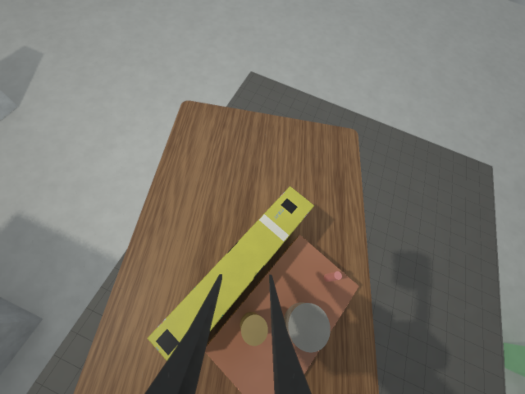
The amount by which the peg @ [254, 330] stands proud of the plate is 2.0 inches.
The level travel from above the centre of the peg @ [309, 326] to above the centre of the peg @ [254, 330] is 2.3 inches.
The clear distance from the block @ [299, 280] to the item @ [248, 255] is 0.3 inches.
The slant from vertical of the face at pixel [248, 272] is 90 degrees.
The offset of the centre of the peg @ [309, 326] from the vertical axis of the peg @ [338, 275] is 2.4 inches.
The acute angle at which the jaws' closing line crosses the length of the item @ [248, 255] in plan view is 50 degrees.
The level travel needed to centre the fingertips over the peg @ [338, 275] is 4.1 inches.
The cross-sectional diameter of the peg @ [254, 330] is 0.9 inches.
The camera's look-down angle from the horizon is 65 degrees.
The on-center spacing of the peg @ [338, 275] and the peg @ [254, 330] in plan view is 4.1 inches.
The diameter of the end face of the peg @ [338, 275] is 0.4 inches.
